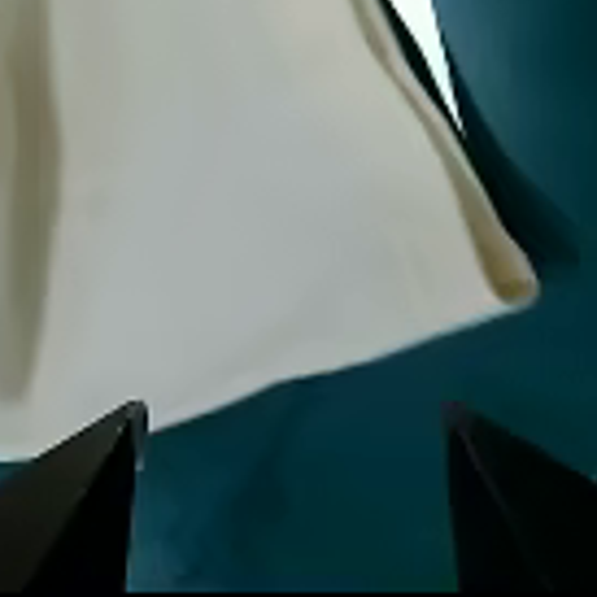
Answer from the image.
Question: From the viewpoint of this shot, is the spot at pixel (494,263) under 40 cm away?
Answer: Yes

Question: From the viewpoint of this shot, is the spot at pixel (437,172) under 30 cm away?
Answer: Yes

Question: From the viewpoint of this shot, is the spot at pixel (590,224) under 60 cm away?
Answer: Yes

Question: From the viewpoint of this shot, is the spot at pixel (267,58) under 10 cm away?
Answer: No

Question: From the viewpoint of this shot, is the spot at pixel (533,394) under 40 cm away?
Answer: Yes

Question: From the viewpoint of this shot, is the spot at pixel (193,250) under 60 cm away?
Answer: Yes

